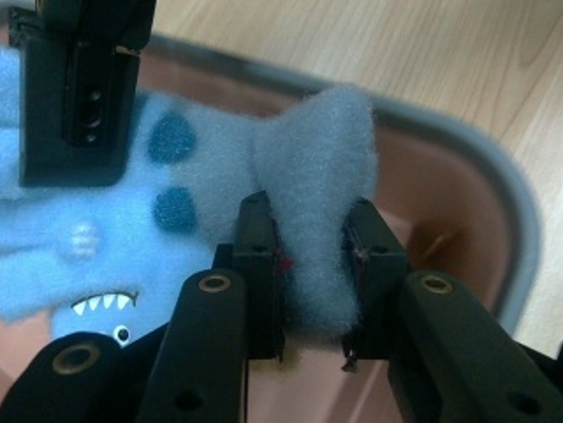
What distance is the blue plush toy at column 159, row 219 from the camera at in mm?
113

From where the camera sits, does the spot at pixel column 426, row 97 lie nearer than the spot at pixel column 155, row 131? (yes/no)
No

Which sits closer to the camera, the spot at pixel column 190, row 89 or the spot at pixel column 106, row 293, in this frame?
spot at pixel column 106, row 293

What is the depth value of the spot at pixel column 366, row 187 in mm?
100

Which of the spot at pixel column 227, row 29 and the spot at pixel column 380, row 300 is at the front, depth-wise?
spot at pixel column 380, row 300

